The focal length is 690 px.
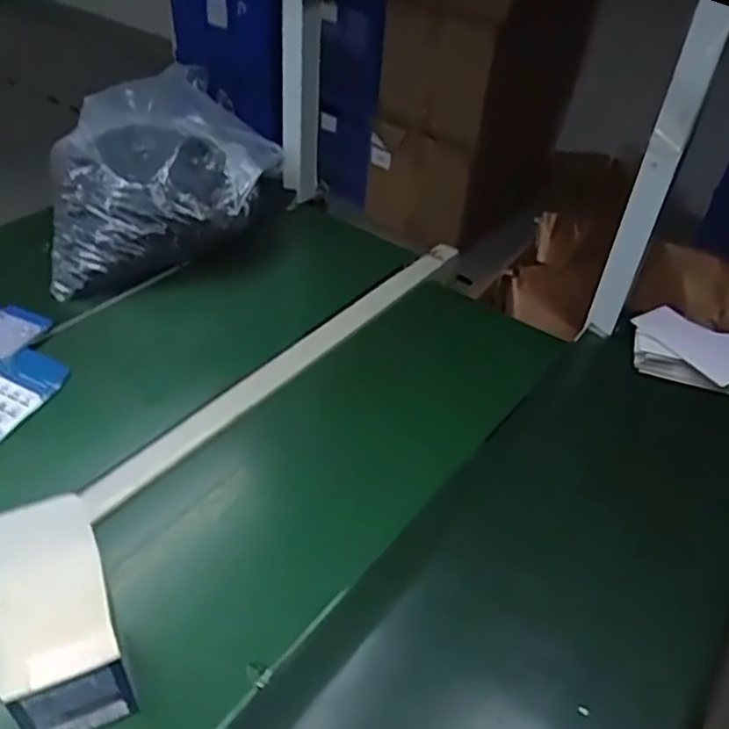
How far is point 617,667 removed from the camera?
648 mm

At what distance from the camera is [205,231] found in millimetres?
959

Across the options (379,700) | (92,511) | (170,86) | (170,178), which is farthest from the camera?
(170,86)

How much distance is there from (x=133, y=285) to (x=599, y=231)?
781 millimetres

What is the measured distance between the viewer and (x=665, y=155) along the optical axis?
0.876 meters

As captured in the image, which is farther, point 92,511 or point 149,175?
point 149,175

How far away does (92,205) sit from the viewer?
0.919 meters

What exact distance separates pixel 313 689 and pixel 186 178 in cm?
66.8

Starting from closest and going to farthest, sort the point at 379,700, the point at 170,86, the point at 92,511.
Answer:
1. the point at 379,700
2. the point at 92,511
3. the point at 170,86

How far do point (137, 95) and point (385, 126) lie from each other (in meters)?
1.107

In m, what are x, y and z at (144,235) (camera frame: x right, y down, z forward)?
(-0.297, -0.174, 0.935)

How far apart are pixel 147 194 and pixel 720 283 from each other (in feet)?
3.334

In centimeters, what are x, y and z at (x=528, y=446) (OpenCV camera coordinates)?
(25.3, 12.7, 106.7)

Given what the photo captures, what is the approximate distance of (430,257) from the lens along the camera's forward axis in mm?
1075

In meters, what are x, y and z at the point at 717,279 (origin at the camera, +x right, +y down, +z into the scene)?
(0.648, -0.156, 1.271)

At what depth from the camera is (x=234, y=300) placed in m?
1.061

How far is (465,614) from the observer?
0.645 meters

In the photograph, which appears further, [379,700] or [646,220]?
[646,220]

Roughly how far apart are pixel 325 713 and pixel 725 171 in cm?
225.4

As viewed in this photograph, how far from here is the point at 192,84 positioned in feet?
3.499

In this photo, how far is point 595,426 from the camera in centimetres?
102.1

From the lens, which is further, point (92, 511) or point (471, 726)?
point (92, 511)

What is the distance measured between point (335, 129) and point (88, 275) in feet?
4.842
